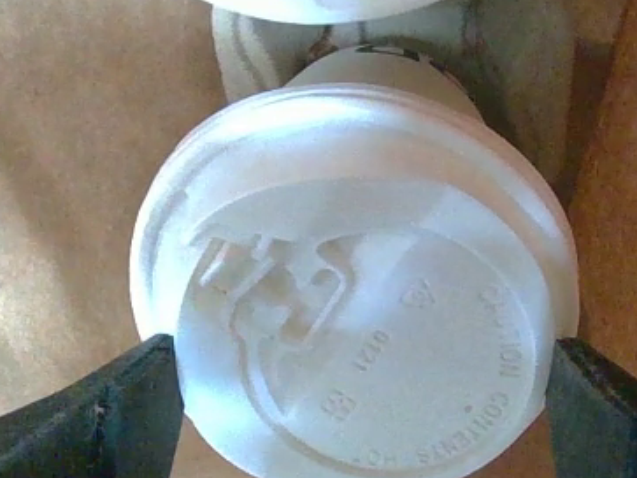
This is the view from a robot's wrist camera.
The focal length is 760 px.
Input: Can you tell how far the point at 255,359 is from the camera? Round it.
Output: Approximately 5 inches.
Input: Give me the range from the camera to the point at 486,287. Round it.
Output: The depth is 5 inches.
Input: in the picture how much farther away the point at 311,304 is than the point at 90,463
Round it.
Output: The point at 311,304 is farther by 1 inch.
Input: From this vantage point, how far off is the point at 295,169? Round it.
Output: Depth: 5 inches.
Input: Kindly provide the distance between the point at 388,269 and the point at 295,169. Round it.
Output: Looks like 1 inch.
